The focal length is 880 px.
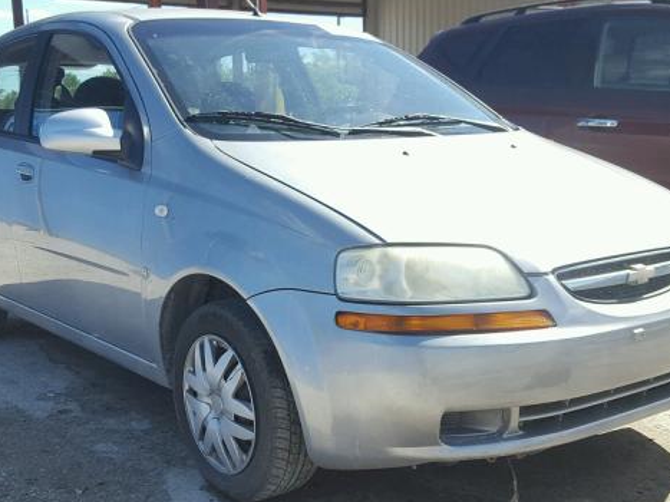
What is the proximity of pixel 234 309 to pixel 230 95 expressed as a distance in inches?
39.0

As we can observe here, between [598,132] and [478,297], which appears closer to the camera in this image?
[478,297]

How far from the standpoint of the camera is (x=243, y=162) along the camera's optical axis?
2.91 meters

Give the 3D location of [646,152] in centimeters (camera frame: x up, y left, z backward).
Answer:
(58, -183, -520)

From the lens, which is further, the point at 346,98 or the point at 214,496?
the point at 346,98

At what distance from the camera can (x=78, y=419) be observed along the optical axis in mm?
3721

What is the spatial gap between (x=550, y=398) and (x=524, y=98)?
366 centimetres

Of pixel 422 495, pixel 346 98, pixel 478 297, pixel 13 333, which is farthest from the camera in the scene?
pixel 13 333

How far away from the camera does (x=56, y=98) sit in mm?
4095

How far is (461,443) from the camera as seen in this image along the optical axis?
2496mm

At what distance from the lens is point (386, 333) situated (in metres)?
2.42

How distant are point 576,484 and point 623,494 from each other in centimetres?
16

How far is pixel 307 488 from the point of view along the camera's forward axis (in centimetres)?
302

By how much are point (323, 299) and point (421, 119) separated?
1364mm

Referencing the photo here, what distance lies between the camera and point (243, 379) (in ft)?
9.24

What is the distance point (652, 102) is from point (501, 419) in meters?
3.34

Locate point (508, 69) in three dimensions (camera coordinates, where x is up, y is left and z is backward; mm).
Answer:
(1230, -1176, -5994)

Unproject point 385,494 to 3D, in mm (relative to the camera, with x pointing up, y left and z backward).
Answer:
(-824, -170, -2979)

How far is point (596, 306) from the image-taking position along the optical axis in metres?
2.58

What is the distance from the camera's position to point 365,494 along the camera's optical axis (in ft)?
9.79

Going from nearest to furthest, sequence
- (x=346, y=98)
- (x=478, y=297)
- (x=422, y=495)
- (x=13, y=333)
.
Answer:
(x=478, y=297) → (x=422, y=495) → (x=346, y=98) → (x=13, y=333)

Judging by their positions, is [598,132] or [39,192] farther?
[598,132]

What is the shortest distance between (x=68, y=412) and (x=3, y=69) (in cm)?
191
